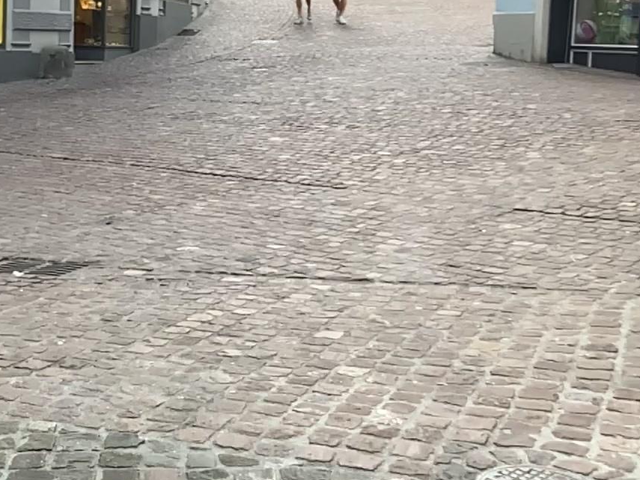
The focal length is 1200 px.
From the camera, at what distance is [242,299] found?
4.59 metres

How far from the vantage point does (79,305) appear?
14.5 feet

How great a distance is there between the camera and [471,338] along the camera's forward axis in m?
4.19

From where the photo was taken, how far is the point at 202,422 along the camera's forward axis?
10.9 ft

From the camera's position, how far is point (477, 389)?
12.1ft

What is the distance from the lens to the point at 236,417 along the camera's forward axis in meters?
3.38

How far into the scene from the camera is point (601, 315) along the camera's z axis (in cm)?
450
